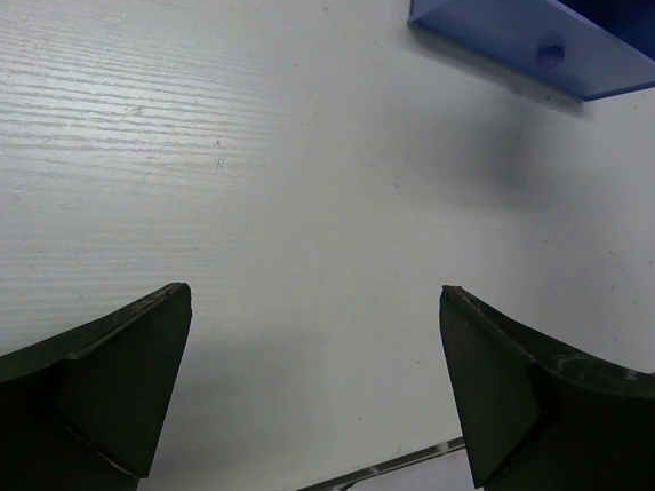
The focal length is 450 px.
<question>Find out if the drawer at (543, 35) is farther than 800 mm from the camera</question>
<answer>no</answer>
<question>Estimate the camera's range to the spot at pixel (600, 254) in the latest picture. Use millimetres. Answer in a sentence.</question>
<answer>The spot at pixel (600, 254) in the latest picture has a depth from the camera of 451 mm.</answer>
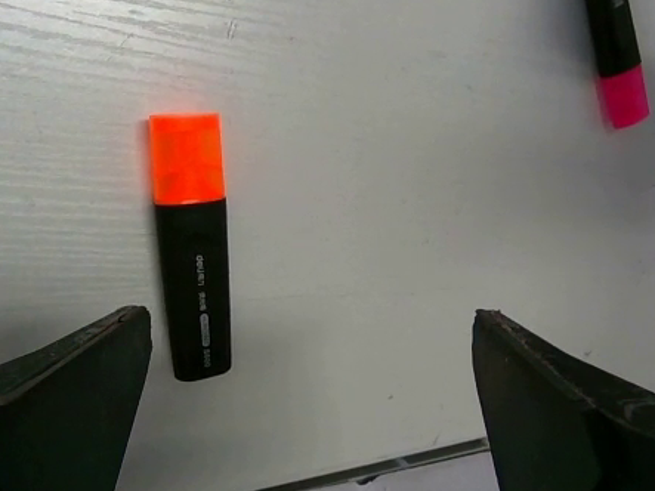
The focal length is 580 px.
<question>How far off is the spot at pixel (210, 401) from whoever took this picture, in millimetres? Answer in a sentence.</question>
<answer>By my estimate, the spot at pixel (210, 401) is 249 mm from the camera.</answer>
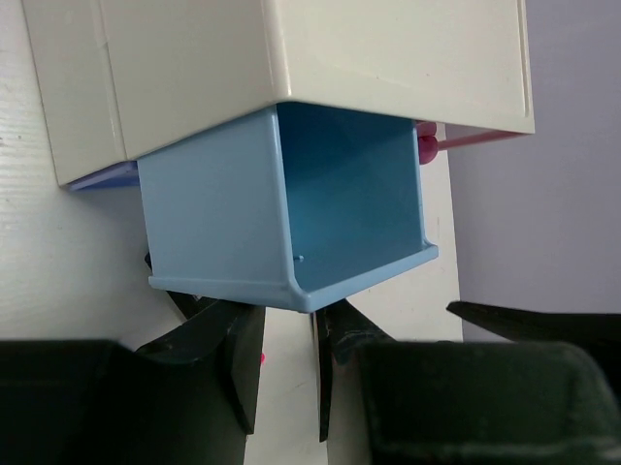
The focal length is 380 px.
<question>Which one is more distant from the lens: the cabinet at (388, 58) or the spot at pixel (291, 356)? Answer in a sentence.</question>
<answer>In this photo, of the cabinet at (388, 58) and the spot at pixel (291, 356), the more distant one is the spot at pixel (291, 356).</answer>
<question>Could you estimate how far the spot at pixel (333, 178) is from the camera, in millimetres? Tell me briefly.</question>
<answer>The depth of the spot at pixel (333, 178) is 162 mm.</answer>
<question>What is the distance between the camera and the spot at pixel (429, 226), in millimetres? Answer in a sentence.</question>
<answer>In camera coordinates, the spot at pixel (429, 226) has a depth of 495 mm.</answer>
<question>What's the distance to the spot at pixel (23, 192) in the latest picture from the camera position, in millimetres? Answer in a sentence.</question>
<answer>Along the camera's viewing axis, the spot at pixel (23, 192) in the latest picture is 176 mm out.</answer>
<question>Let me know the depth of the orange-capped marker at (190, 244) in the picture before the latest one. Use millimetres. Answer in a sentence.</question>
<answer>In camera coordinates, the orange-capped marker at (190, 244) in the picture before the latest one has a depth of 219 mm.</answer>
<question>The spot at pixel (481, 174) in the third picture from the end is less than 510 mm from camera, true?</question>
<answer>yes</answer>
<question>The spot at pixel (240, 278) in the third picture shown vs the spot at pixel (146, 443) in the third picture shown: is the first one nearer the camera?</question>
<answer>no</answer>
